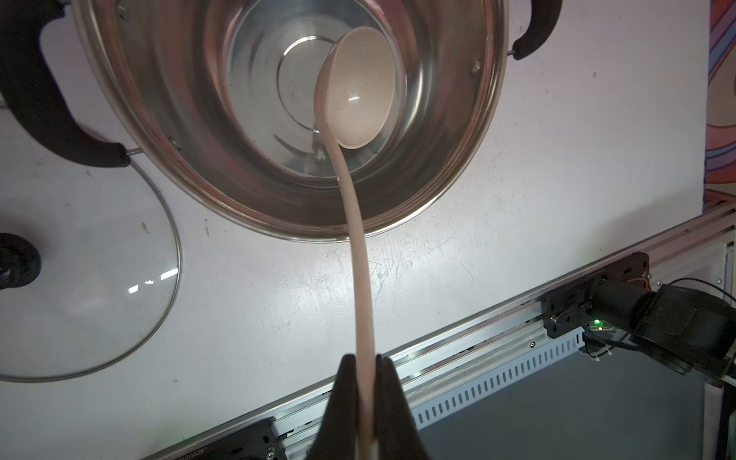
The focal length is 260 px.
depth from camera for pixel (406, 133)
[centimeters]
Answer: Approximately 30.0 centimeters
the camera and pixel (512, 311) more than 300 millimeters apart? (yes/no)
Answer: Yes
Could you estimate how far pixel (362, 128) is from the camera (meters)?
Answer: Approximately 0.235 meters
